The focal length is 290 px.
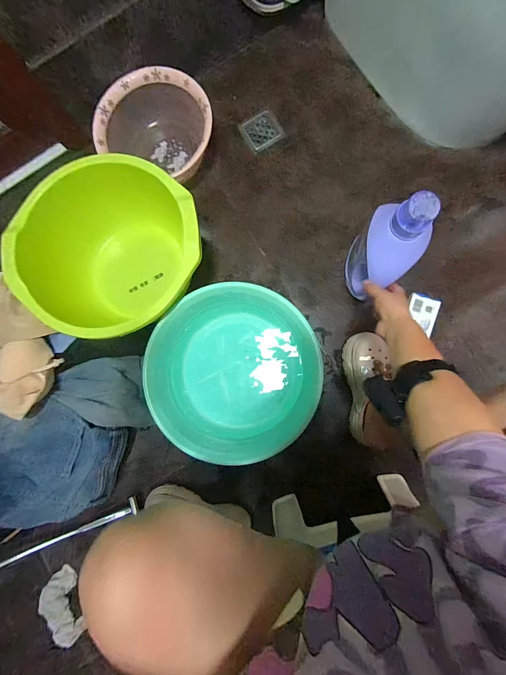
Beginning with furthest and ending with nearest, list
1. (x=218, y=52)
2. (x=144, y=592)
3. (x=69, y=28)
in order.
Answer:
(x=218, y=52) → (x=69, y=28) → (x=144, y=592)

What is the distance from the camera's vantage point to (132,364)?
77.8cm

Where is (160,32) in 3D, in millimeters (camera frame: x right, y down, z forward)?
(-222, -736, 701)

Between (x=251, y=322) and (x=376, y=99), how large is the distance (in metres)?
0.678

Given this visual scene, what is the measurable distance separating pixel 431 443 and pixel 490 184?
29.33 inches

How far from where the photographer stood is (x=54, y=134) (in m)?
0.804

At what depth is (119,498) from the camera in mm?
734

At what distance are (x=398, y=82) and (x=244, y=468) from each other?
1.043m

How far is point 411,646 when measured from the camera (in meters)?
0.197

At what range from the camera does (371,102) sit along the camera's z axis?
2.535 ft

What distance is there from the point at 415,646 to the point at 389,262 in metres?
0.522

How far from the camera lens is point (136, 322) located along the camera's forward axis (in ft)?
2.005

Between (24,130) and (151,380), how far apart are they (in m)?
0.759

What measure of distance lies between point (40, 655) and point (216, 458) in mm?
713

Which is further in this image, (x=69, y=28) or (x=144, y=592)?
(x=69, y=28)

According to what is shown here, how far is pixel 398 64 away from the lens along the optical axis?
68.0cm

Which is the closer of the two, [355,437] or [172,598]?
[172,598]

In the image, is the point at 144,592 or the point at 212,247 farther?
the point at 212,247

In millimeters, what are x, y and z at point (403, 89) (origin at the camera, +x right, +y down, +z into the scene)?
(365, -601, 706)

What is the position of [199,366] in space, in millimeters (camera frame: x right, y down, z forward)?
(-131, 72, 721)

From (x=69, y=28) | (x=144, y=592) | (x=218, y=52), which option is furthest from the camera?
(x=218, y=52)

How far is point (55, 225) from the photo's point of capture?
68.0 cm

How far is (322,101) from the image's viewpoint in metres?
0.794
